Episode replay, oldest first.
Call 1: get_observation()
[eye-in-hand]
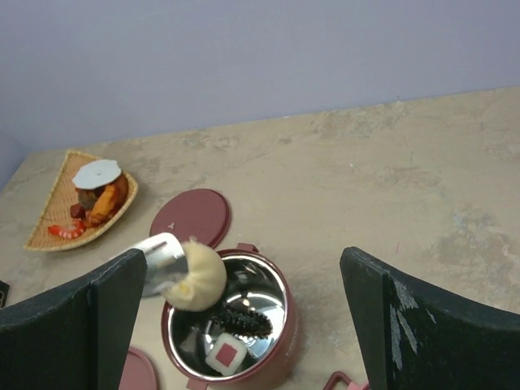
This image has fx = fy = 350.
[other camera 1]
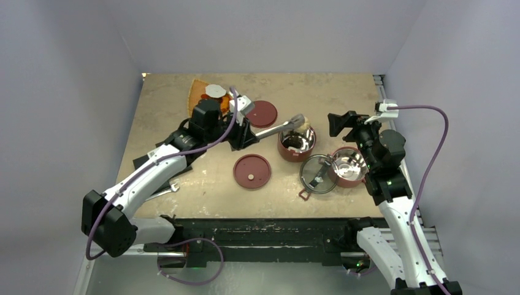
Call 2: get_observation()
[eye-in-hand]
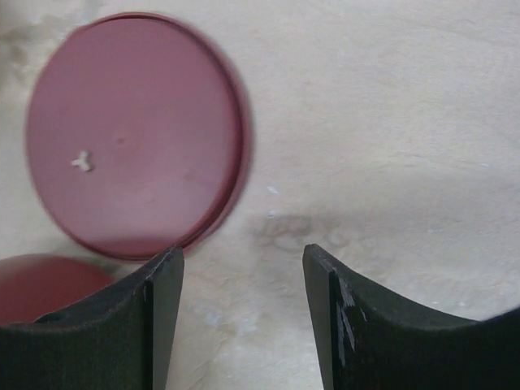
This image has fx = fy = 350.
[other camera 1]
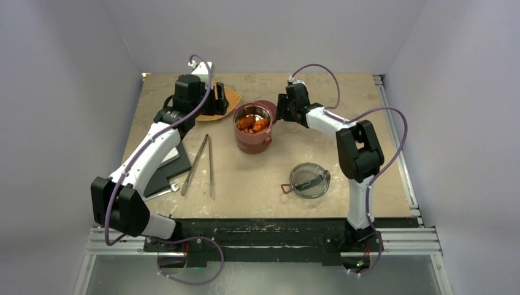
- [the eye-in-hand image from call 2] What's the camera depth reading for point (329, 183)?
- The depth is 7.4 inches.
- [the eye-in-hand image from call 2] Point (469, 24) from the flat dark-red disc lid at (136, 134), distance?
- I'd say 7.0 inches.
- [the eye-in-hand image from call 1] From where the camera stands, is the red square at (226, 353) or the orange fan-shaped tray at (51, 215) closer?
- The nearer one is the red square.
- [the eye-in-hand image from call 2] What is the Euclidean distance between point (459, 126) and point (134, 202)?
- Just about 6.9 inches.
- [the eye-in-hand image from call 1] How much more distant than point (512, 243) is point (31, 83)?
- 11.6 inches farther.
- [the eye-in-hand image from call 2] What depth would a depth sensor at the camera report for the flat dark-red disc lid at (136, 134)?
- I'd say 7.8 inches.
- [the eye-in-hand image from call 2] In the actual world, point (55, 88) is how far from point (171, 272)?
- roughly 6.0 inches
